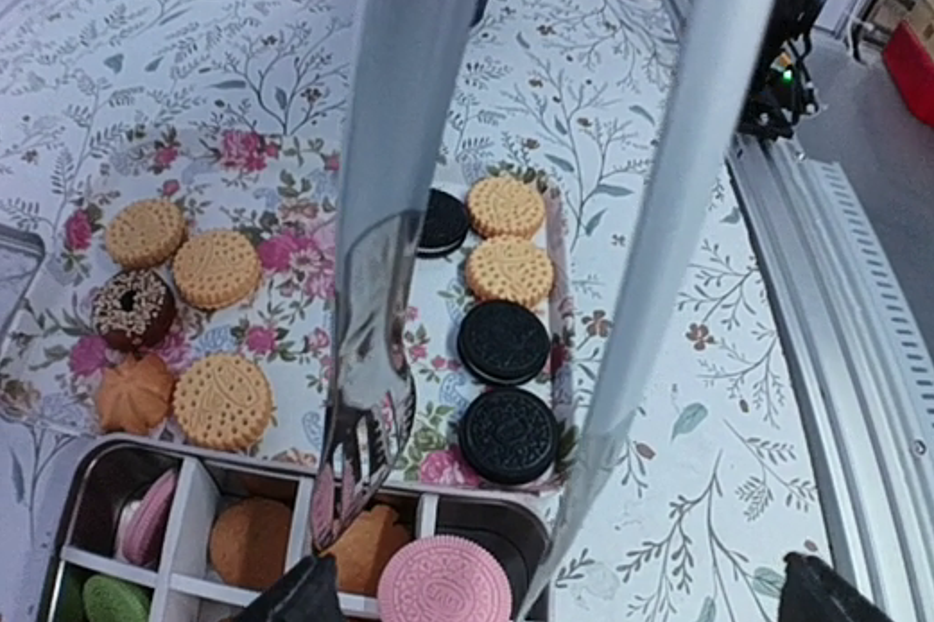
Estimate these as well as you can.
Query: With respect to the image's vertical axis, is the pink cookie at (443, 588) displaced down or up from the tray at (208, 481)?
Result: Down
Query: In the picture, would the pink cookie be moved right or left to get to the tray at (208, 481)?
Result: Left
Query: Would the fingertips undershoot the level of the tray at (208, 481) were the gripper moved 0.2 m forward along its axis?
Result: No
